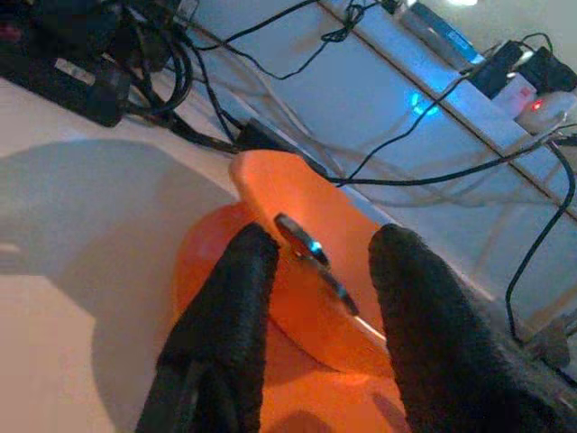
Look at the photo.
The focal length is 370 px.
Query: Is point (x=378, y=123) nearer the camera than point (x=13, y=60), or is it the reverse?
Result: Pretty sure it's point (x=13, y=60).
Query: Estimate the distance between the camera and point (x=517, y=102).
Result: 20.1 inches or so.
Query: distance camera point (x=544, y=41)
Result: Estimated at 20.3 inches.
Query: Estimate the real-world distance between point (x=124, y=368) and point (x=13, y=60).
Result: They're about 8.3 inches apart.
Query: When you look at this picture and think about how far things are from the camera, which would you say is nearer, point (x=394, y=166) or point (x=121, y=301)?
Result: It's point (x=121, y=301).
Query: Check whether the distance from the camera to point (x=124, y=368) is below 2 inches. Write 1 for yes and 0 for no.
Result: 0
